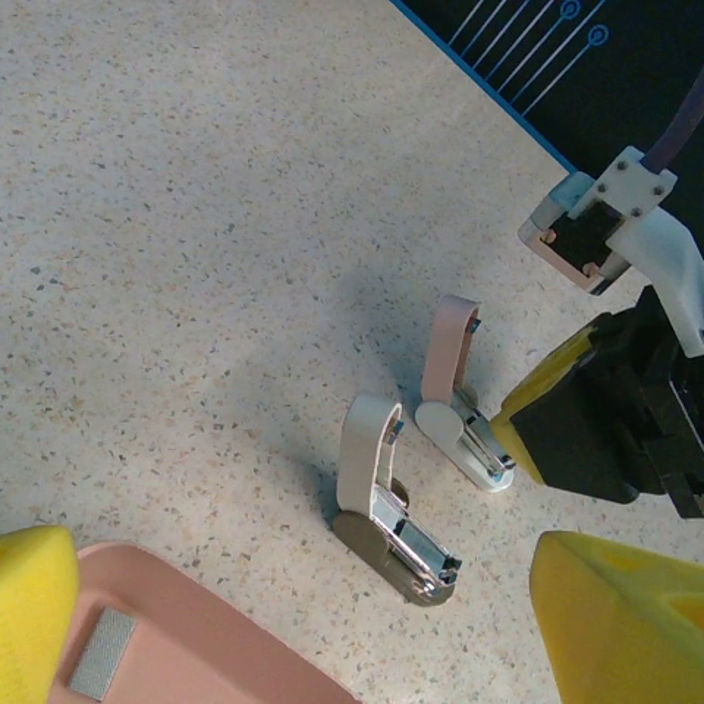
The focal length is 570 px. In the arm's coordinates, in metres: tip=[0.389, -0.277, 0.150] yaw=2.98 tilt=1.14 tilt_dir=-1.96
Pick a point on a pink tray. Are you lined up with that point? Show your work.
Pink tray: pixel (194, 646)
Where the gripper would land if lowered straight down: (126, 654)
Gap right in the picture ≈ 0.023 m
Gap up in the picture ≈ 0.005 m
Picture right, in the arm's axes = (cos(yaw), sin(yaw)) = (cos(2.98), sin(2.98)) = (-0.987, 0.161)
Picture up, in the arm's axes = (-sin(yaw), cos(yaw)) = (-0.161, -0.987)
Move = gap right × picture right + gap up × picture up = 0.023 × (-0.987, 0.161) + 0.005 × (-0.161, -0.987) = (-0.024, -0.001) m
Target = tip + move = (0.389, -0.277) + (-0.024, -0.001) = (0.365, -0.278) m
Distance to move = √((-0.024)² + (-0.001)²) = 0.024 m
Lined up (within 0.02 m)? 0.024 ≥ 0.02, so no
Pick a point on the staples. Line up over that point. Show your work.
Staples: pixel (101, 651)
Where the gripper would land if lowered straight down: (126, 654)
Gap right in the picture ≈ -0.008 m
Gap up in the picture ≈ 0.000 m
Picture right, in the arm's axes = (cos(yaw), sin(yaw)) = (cos(2.98), sin(2.98)) = (-0.987, 0.161)
Picture up, in the arm's axes = (-sin(yaw), cos(yaw)) = (-0.161, -0.987)
Move = gap right × picture right + gap up × picture up = -0.008 × (-0.987, 0.161) + 0.000 × (-0.161, -0.987) = (0.008, -0.001) m
Target = tip + move = (0.389, -0.277) + (0.008, -0.001) = (0.397, -0.278) m
Distance to move = √(0.008² + (-0.001)²) = 0.008 m
Lined up already (within 0.02 m)? 0.008 < 0.02, so yes
